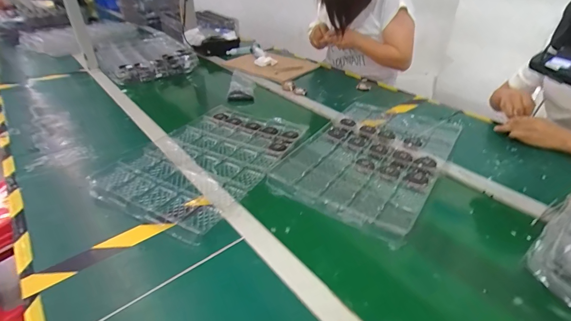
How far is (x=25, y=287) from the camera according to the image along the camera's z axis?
0.466m

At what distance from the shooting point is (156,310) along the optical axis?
438 mm

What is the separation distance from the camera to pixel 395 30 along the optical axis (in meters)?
1.203

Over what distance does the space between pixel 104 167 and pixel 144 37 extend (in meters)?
1.098

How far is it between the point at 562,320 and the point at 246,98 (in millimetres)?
910

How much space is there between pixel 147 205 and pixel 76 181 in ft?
0.762

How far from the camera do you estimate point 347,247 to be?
0.511m

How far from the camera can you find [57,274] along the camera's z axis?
0.484m

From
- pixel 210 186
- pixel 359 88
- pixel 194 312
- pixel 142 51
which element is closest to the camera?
pixel 194 312

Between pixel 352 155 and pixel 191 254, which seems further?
pixel 352 155

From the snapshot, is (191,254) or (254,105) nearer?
(191,254)

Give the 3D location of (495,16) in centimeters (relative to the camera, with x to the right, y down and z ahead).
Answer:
(86.4, -59.2, 130.6)

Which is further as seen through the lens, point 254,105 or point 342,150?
point 254,105

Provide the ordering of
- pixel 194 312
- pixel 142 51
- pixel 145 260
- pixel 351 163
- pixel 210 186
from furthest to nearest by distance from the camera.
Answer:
pixel 142 51 > pixel 351 163 > pixel 210 186 > pixel 145 260 > pixel 194 312

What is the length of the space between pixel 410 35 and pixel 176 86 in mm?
947

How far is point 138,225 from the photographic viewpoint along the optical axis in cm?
56.2

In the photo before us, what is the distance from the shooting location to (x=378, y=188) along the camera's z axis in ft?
2.131

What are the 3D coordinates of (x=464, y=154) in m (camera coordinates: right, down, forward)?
(0.410, -0.013, 0.726)

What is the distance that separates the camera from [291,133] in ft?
2.678

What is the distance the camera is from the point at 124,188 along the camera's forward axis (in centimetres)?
64.3

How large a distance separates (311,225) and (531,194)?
46.5 centimetres

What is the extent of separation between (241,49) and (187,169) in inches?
35.52

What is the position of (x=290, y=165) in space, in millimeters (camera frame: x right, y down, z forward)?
(11, 10, 706)
